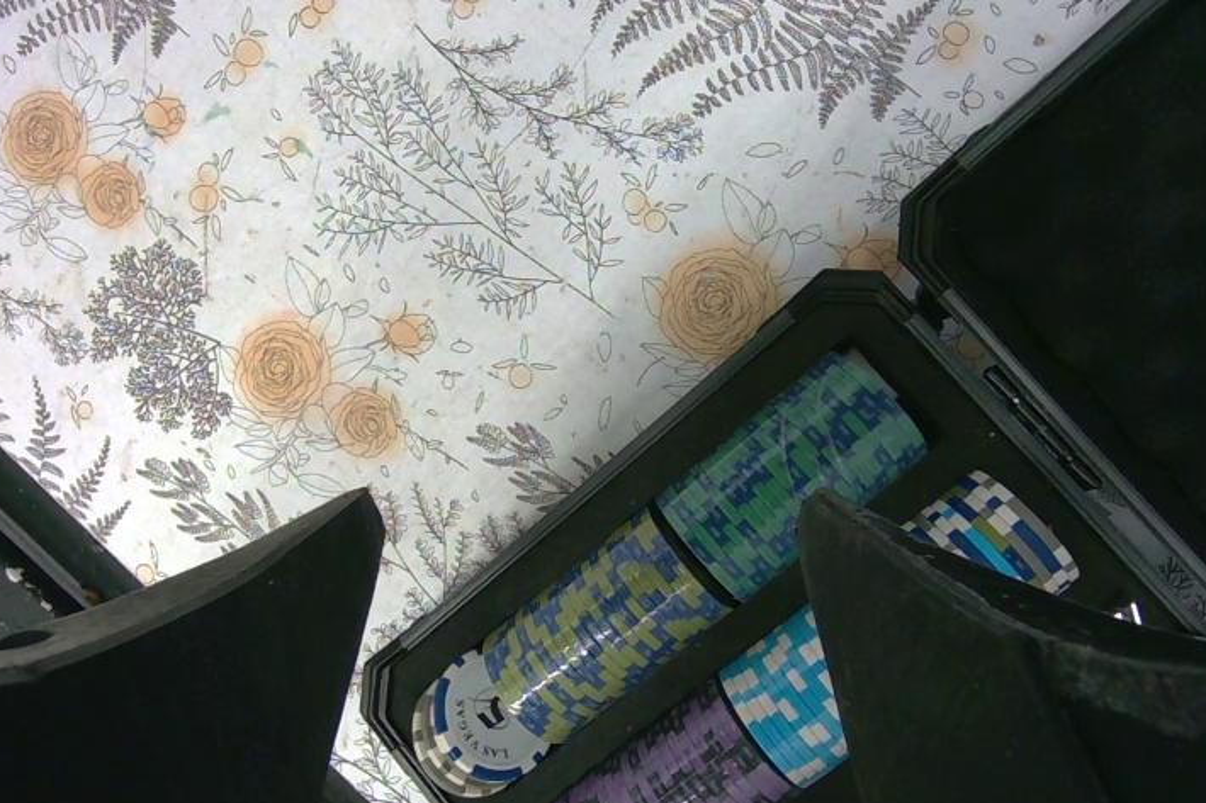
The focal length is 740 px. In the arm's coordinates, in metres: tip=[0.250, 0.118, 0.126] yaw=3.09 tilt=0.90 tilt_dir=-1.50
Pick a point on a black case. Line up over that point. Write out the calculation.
Black case: at (1001, 432)
Where the gripper would land: (627, 481)
Error right in the image ≈ 0.105 m
Error up in the image ≈ 0.014 m
Image right, in the arm's axes = (cos(yaw), sin(yaw)) = (cos(3.09), sin(3.09)) = (-0.999, 0.052)
Image up, in the arm's axes = (-sin(yaw), cos(yaw)) = (-0.052, -0.999)
Move = error right × image right + error up × image up = 0.105 × (-0.999, 0.052) + 0.014 × (-0.052, -0.999) = (-0.106, -0.009) m
Goal = tip + move = (0.250, 0.118) + (-0.106, -0.009) = (0.144, 0.109) m
Length of the move = √((-0.106)² + (-0.009)²) = 0.106 m
Lined up before the move (within 0.02 m)? 0.106 ≥ 0.02, so no
